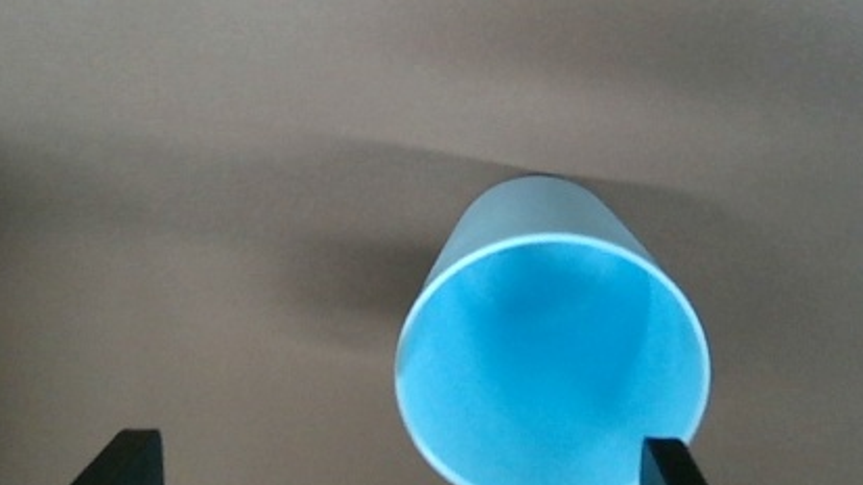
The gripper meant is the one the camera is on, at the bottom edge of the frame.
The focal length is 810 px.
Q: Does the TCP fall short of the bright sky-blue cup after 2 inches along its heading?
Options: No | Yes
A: Yes
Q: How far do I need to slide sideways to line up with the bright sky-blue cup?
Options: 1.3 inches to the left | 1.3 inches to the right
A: 1.3 inches to the right
